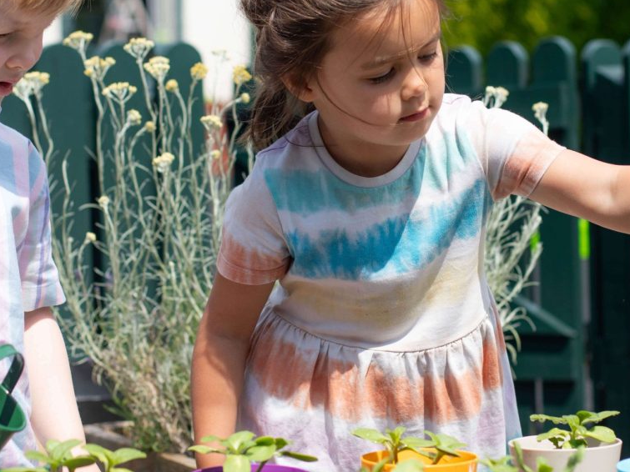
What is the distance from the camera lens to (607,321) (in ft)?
14.7

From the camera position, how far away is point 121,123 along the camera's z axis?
395cm

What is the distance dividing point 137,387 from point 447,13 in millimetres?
1659

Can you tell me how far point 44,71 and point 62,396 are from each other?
7.60 ft

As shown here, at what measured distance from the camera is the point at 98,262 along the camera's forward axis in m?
4.12

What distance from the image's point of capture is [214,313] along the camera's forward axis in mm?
2074

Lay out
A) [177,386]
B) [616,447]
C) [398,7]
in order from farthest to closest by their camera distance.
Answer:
1. [177,386]
2. [398,7]
3. [616,447]

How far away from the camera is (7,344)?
131cm

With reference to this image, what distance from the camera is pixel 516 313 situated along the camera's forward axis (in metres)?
4.18

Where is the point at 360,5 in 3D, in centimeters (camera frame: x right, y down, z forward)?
(7, -33, 189)

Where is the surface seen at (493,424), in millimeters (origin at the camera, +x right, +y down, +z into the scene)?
(281, 296, 2118)

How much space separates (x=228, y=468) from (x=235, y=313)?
0.69m

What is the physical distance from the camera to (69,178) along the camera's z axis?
159 inches

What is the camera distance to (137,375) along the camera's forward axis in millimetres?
3408

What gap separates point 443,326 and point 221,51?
160cm

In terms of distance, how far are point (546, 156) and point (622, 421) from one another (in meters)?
2.51

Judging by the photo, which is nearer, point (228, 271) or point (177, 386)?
point (228, 271)

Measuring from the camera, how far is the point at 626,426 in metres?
4.32

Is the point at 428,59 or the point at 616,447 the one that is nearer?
the point at 616,447

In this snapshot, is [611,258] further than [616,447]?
Yes

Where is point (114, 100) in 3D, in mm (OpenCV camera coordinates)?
(-608, -411, 4045)

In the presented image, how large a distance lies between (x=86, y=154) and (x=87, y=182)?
8 centimetres

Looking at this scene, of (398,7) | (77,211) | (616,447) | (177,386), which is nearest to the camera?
(616,447)
